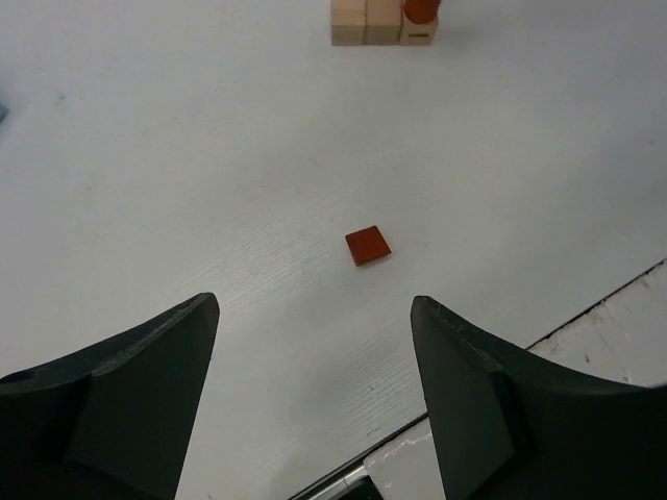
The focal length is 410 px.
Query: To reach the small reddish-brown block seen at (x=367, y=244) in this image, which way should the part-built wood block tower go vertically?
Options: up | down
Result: down
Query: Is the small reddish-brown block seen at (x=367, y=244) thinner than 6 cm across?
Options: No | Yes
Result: Yes
